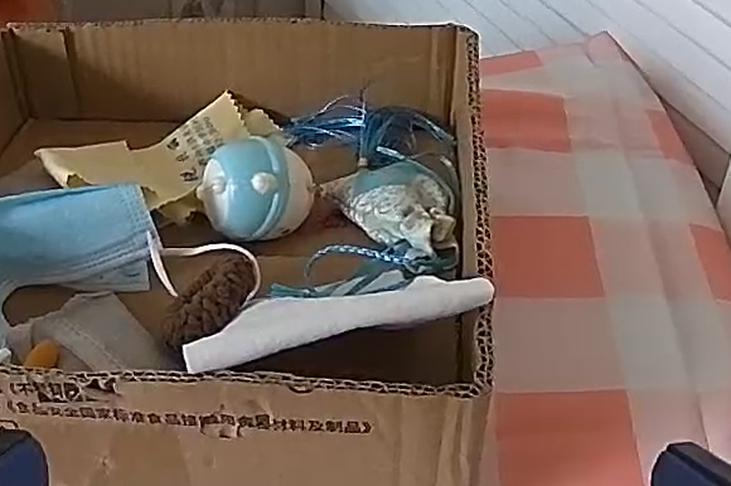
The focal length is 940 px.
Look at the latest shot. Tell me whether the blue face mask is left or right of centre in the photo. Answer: left
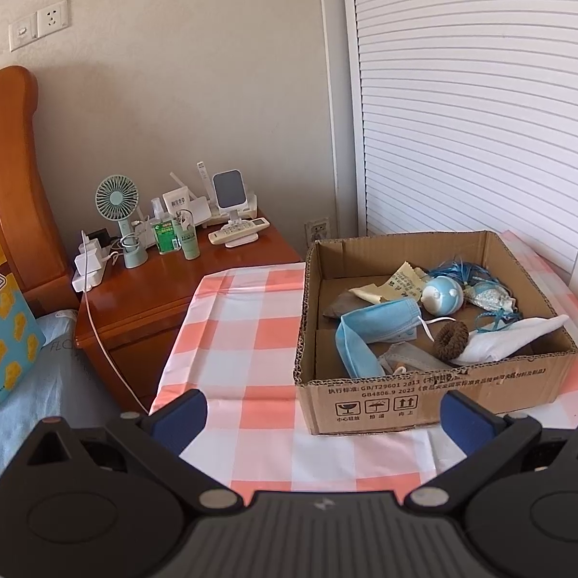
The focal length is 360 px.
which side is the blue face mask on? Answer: right
